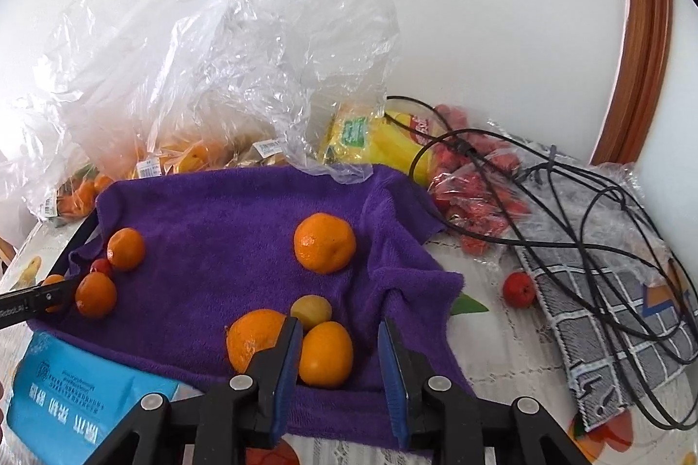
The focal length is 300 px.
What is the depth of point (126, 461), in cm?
4.5
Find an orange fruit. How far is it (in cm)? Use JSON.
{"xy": [324, 239], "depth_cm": 20.1}
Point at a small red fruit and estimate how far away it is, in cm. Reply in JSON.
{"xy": [518, 289], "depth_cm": 18.8}
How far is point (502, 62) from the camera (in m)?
0.284
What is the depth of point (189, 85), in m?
0.220
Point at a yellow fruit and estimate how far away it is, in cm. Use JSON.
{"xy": [311, 309], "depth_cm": 18.0}
